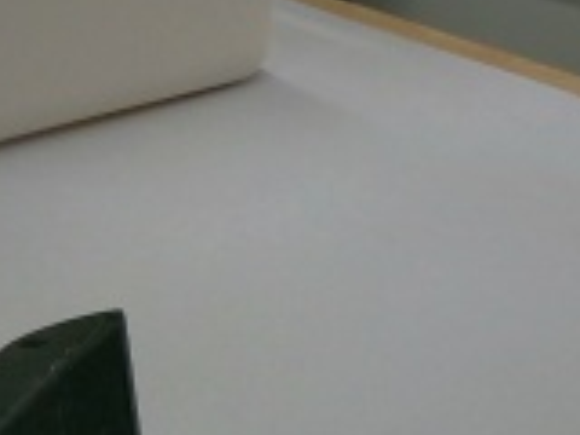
I'd like the distance from the camera to pixel 349,259. A rough figure will do. Reply in plain English. It's 0.30 m away.
In this picture, how far from the camera is pixel 193,30? A rough figure will do. Reply in plain English. Roughly 0.43 m from the viewpoint.
how far between pixel 567,328 and pixel 193,30
A rough figure will do. Reply in plain English. About 0.26 m.
What's the camera depth reading for pixel 226,389? A rough figure will do. Reply in plain English. I'd estimate 0.24 m.
How far into the scene is pixel 38,349, counting from the camera? A rough figure will do. Reply in plain English. Roughly 0.09 m from the viewpoint.
